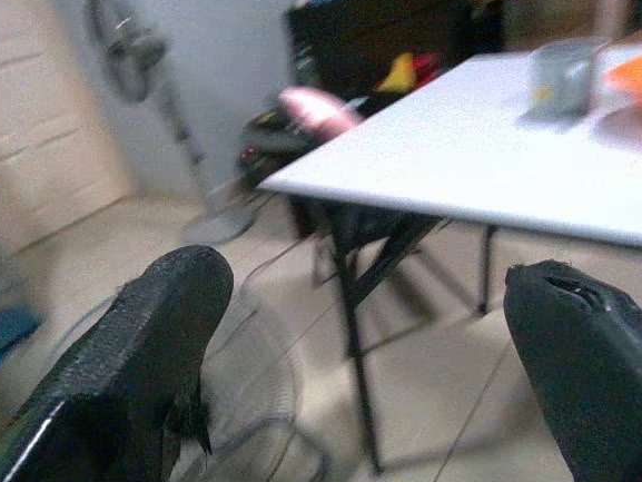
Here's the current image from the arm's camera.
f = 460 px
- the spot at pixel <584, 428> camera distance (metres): 0.071
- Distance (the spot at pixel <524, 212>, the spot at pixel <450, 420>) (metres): 0.618
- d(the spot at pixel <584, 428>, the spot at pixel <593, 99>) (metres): 0.625
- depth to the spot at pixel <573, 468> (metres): 0.074
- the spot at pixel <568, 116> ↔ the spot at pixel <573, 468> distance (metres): 0.616
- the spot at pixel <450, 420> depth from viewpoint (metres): 0.902
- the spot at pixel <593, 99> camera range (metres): 0.574
